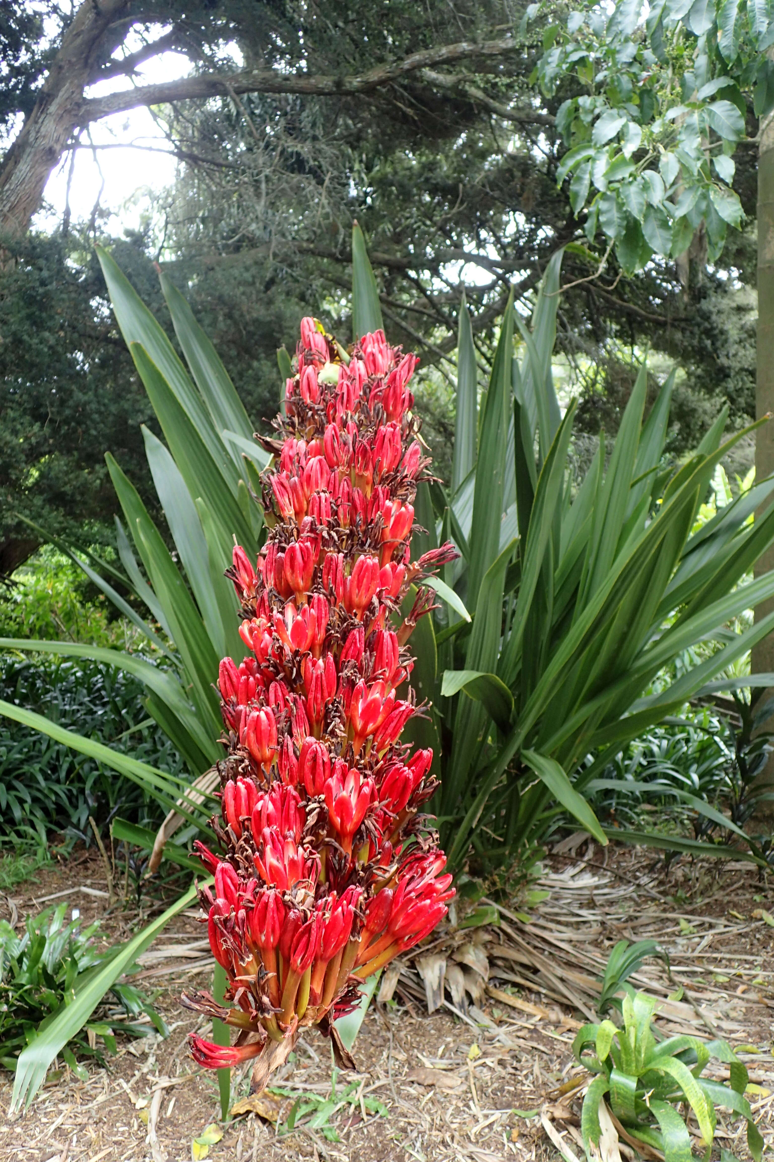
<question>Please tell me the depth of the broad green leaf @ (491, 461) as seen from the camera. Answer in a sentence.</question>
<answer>Its depth is about 6.9 feet.</answer>
